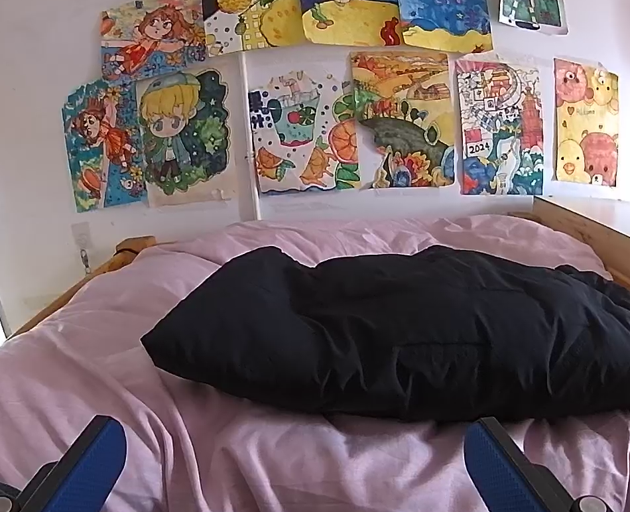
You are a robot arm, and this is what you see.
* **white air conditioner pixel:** White air conditioner not found
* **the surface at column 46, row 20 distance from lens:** 894 mm
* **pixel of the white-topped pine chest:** Not in this picture
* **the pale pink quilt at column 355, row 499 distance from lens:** 233 mm
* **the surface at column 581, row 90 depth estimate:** 946 mm
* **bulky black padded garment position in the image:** column 425, row 336
